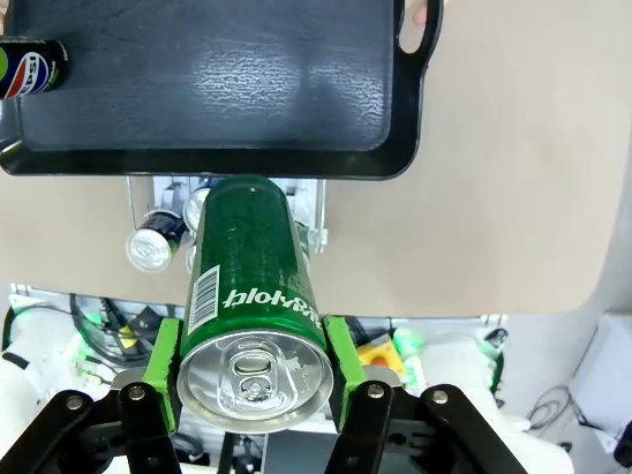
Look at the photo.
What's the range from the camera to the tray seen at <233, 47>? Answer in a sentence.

Looking through the camera, the tray seen at <233, 47> is about 32.8 cm away.

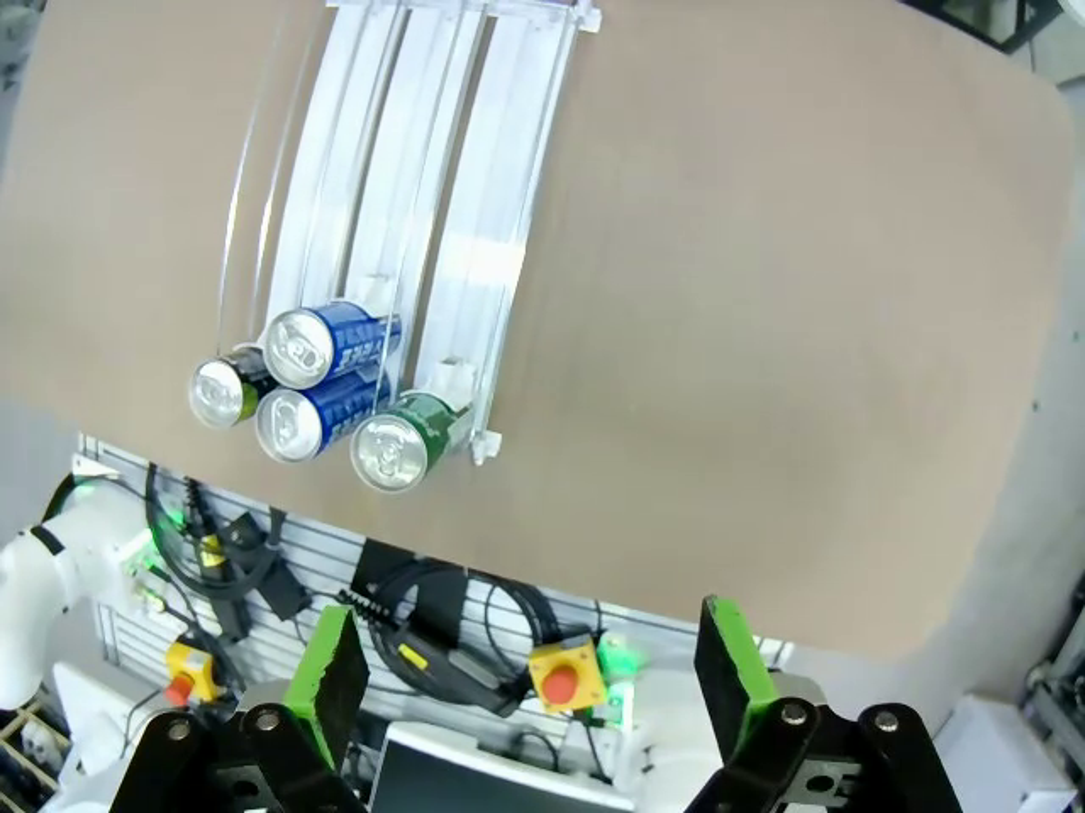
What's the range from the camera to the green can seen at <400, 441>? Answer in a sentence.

Looking through the camera, the green can seen at <400, 441> is about 37.7 cm away.

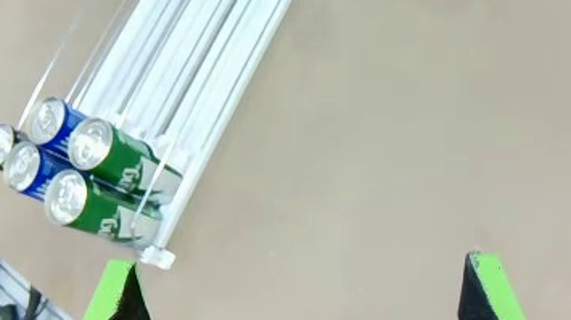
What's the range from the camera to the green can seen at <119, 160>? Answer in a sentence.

Looking through the camera, the green can seen at <119, 160> is about 52.2 cm away.

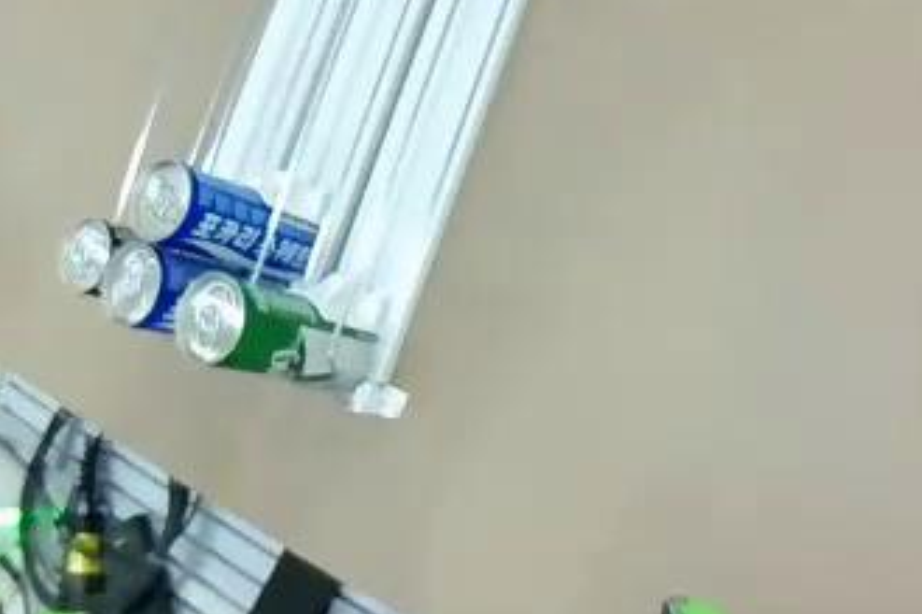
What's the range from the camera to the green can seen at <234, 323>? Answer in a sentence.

Looking through the camera, the green can seen at <234, 323> is about 54.8 cm away.

